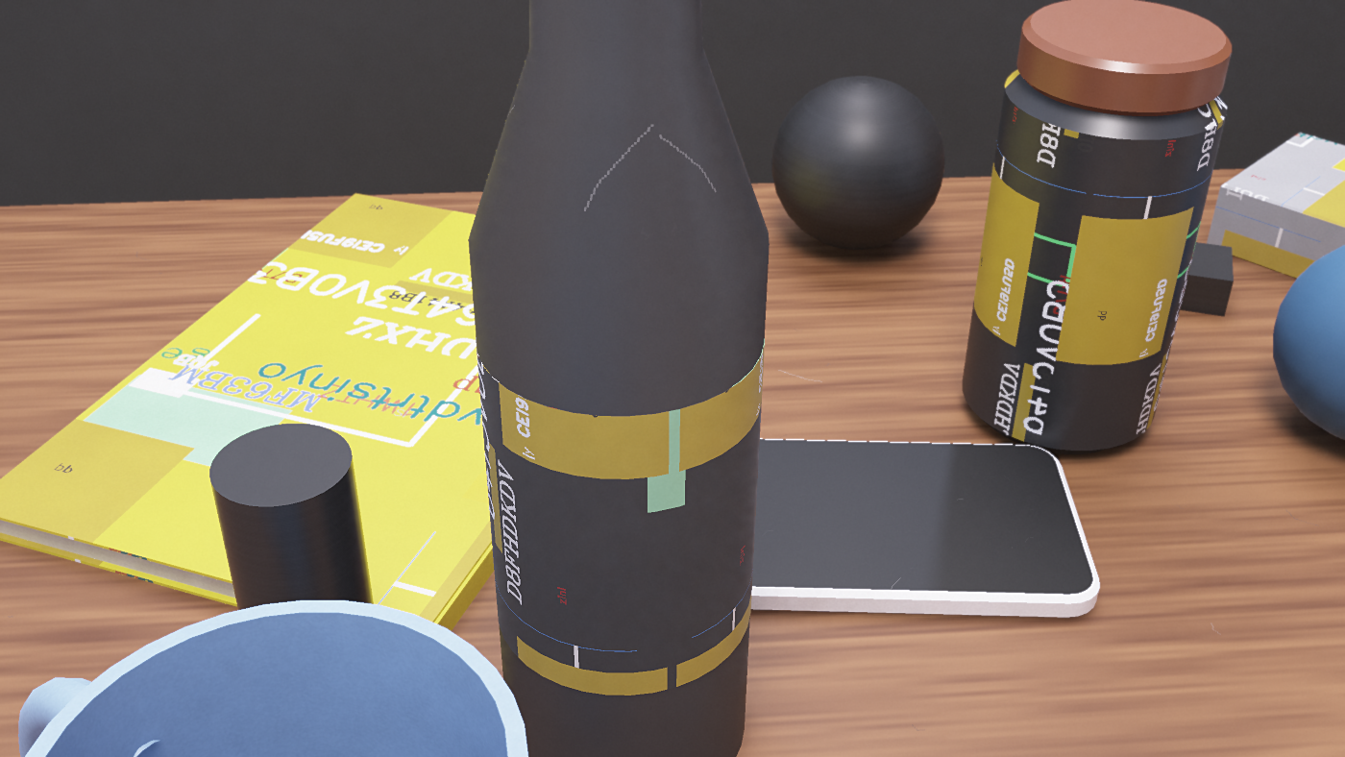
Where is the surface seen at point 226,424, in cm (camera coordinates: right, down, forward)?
(-14.1, 1.4, 45.0)

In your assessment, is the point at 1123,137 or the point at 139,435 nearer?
the point at 1123,137

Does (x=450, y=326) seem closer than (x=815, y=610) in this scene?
No

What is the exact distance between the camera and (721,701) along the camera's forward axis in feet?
1.08

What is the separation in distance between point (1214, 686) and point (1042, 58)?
0.577ft

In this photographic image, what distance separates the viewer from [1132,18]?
0.41m

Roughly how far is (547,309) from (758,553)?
16.0cm

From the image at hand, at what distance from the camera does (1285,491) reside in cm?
44.1

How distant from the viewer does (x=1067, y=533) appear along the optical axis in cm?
41.1

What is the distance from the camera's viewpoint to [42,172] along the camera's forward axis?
900 millimetres

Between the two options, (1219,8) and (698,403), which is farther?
(1219,8)

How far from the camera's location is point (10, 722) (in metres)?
0.36

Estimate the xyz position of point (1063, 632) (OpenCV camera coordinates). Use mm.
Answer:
(107, 69, 388)

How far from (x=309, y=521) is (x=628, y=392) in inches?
3.41

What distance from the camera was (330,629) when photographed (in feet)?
0.79

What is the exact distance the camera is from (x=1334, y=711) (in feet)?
1.20

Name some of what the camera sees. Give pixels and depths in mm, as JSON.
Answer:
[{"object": "jar", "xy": [1092, 220], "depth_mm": 405}]

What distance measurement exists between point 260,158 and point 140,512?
53.6 centimetres
